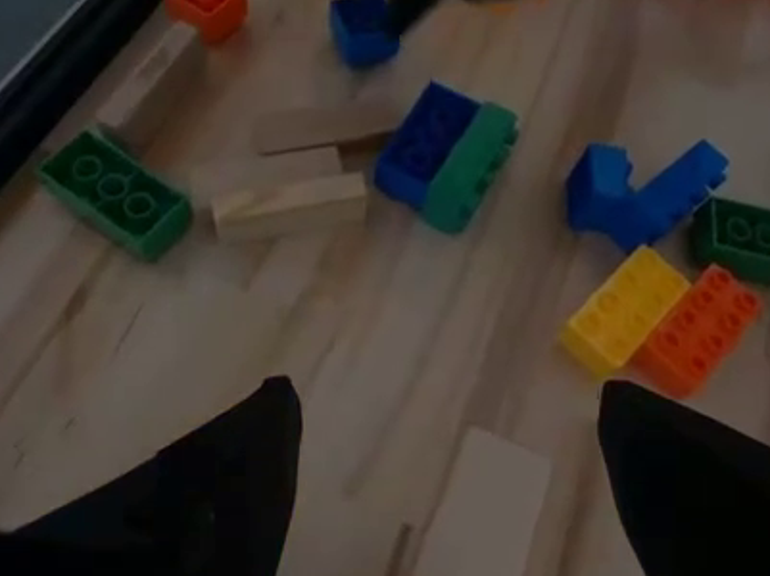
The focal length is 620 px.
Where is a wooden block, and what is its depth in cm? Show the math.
Position in the image: (467, 532)
Endpoints: (425, 533), (524, 572)
Size in the image = sqrt((524 - 425)^2 + (572 - 533)^2) = 106 px
Physical size: about 4.4 cm
Distance = focal length * physical size / size in the image = 620 * 4.4 / 106 = 25.7 cm
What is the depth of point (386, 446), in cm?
27.2
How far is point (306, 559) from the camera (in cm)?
25.0
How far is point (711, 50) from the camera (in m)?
0.40
